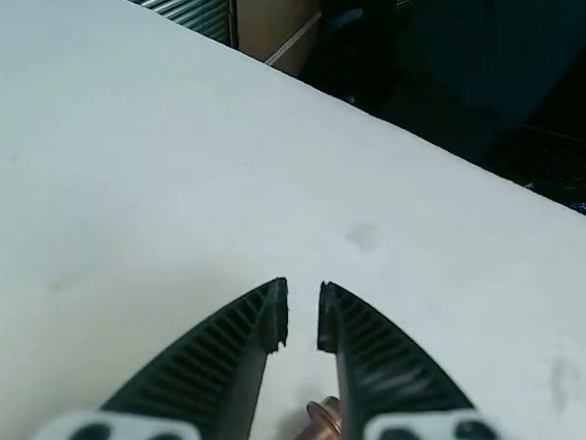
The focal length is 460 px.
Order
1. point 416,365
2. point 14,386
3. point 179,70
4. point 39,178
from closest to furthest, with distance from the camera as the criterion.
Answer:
point 416,365, point 14,386, point 39,178, point 179,70

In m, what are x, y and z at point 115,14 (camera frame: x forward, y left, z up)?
(0.346, 0.132, 0.152)

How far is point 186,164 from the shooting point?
25.8 centimetres

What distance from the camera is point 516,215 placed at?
26.8 centimetres

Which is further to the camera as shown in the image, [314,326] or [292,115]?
[292,115]

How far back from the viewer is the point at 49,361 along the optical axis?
7.06 inches

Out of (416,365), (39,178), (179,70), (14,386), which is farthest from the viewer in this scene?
(179,70)

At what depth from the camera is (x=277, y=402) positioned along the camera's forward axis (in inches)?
7.15

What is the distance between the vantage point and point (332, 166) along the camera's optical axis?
27.5cm

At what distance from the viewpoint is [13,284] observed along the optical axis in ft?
0.646

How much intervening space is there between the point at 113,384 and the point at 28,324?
4.3cm

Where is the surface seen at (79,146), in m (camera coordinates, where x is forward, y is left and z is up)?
(0.255, 0.116, 0.040)

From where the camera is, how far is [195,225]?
230mm

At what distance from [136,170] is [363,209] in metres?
0.125

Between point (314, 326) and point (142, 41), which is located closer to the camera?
point (314, 326)

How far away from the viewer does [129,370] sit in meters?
0.181

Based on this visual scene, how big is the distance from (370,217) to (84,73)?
20.3cm

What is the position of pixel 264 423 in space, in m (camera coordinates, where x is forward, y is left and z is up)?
(0.176, 0.011, -0.078)

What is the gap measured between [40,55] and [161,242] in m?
0.176

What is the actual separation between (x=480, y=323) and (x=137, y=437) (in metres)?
0.183

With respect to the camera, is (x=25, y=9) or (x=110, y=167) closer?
(x=110, y=167)

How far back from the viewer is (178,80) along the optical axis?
30.7 centimetres

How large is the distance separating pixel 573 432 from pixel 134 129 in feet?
0.878
